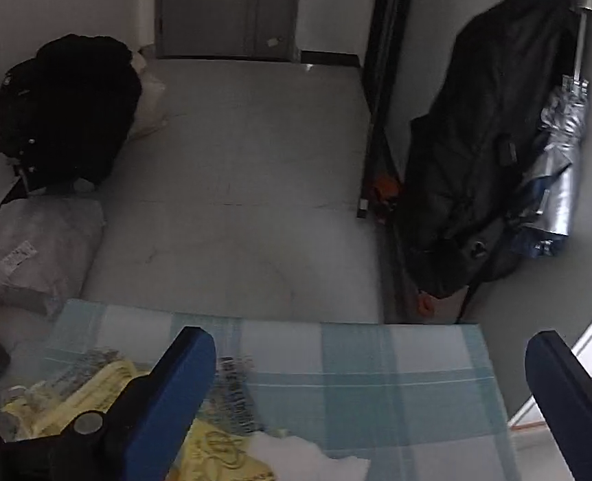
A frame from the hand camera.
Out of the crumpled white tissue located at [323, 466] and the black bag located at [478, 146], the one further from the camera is the black bag.
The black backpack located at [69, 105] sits 37.4in from the camera.
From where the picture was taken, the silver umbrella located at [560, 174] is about 16.1in away.
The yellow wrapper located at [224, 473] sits 11.1in from the camera.
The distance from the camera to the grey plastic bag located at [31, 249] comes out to 34.2in.
